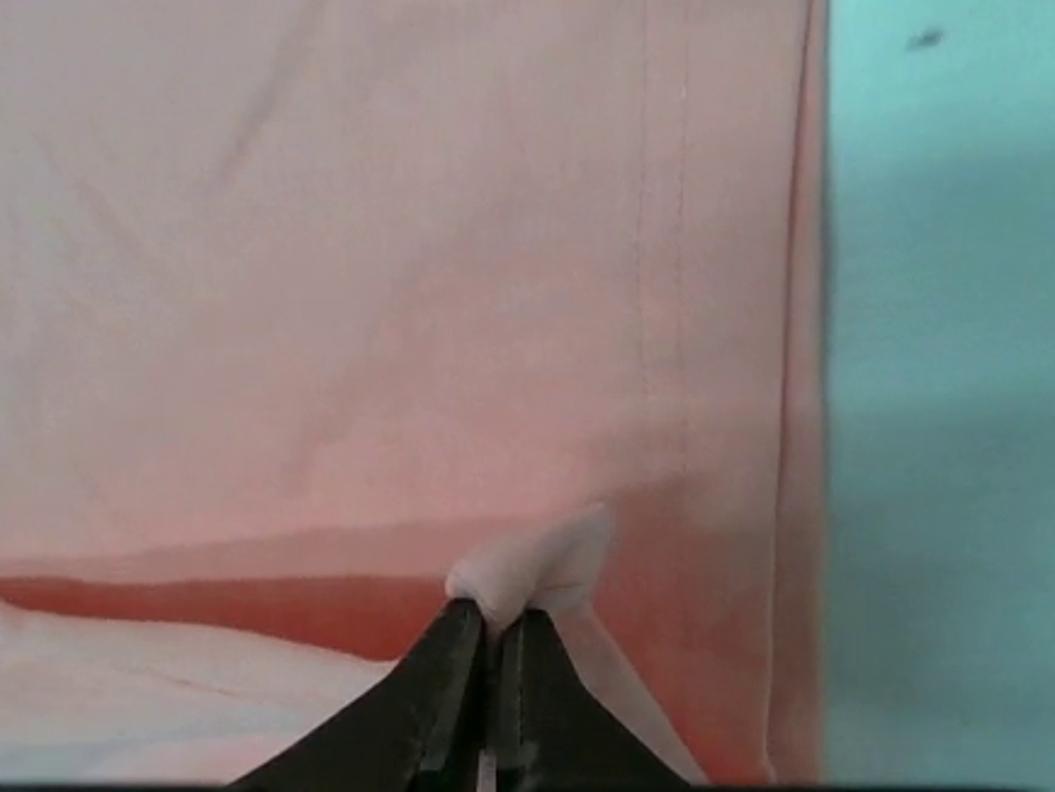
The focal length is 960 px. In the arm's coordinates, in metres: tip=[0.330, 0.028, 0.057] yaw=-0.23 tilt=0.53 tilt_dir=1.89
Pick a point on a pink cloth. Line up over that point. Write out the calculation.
Pink cloth: pixel (219, 275)
Going straight down, the gripper lands at: (574, 515)
Gap right in the image ≈ -0.072 m
Gap up in the image ≈ 0.044 m
Image right, in the arm's axes = (cos(yaw), sin(yaw)) = (cos(-0.23), sin(-0.23)) = (0.974, -0.228)
Image up, in the arm's axes = (-sin(yaw), cos(yaw)) = (0.228, 0.974)
Move = gap right × image right + gap up × image up = -0.072 × (0.974, -0.228) + 0.044 × (0.228, 0.974) = (-0.060, 0.059) m
New position = tip + move = (0.330, 0.028) + (-0.060, 0.059) = (0.270, 0.087) m
Length of the move = √((-0.060)² + 0.059²) = 0.084 m
Lined up before the move (within 0.02 m)? 0.084 ≥ 0.02, so no
